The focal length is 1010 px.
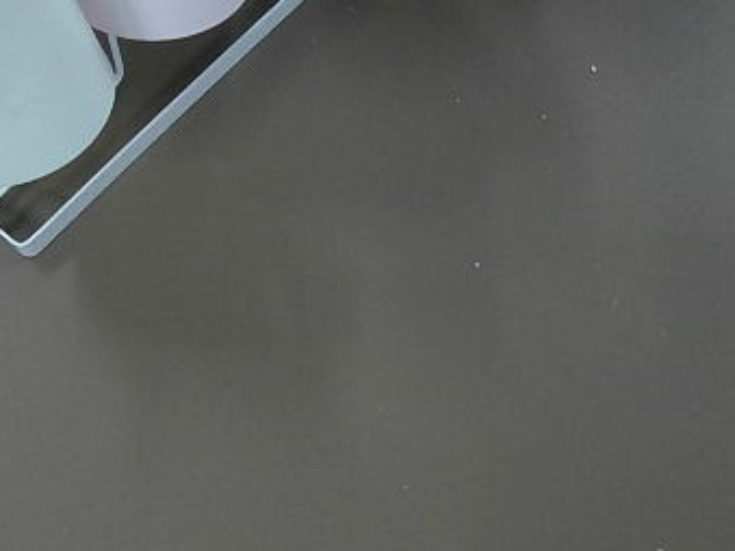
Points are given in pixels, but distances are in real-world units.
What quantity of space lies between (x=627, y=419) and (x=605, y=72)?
143 millimetres

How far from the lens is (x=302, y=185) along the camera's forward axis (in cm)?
40.0

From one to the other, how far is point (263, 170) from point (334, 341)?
0.075 meters

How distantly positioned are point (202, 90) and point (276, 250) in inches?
2.88

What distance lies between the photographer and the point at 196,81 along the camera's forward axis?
0.403 meters

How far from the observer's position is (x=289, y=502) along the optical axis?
0.368m

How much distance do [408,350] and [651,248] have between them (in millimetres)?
105

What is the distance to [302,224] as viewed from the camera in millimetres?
395

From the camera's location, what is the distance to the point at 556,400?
381mm

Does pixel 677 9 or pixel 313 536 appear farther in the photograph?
pixel 677 9

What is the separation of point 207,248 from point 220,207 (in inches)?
0.69

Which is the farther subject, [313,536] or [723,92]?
[723,92]

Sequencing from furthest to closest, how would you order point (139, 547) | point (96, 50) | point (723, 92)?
1. point (723, 92)
2. point (139, 547)
3. point (96, 50)

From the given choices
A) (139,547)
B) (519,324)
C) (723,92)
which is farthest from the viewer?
(723,92)

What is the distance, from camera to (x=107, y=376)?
1.237 feet

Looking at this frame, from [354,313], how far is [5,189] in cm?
14.3

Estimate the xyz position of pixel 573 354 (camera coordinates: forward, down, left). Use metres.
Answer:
(0.386, 0.030, -0.078)

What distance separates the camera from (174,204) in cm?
39.6

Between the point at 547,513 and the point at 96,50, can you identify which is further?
the point at 547,513

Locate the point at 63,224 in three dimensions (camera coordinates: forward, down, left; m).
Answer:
(0.390, -0.020, 0.118)

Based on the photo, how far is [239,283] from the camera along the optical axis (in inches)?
15.29

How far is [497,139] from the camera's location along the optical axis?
40.7 centimetres

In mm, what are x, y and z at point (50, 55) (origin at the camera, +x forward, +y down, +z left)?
(293, -65, 93)
